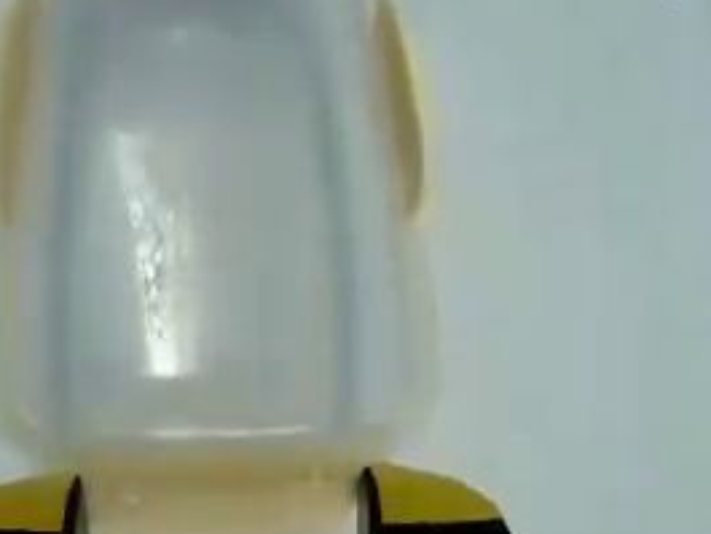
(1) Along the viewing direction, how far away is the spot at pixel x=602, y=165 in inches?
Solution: 10.7 inches
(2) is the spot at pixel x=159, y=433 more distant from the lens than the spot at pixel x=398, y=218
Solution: no
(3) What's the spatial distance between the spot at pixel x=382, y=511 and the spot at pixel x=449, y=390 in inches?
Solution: 4.9 inches
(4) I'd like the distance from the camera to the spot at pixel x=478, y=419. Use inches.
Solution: 8.6 inches
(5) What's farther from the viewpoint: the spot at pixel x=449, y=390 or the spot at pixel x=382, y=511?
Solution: the spot at pixel x=449, y=390
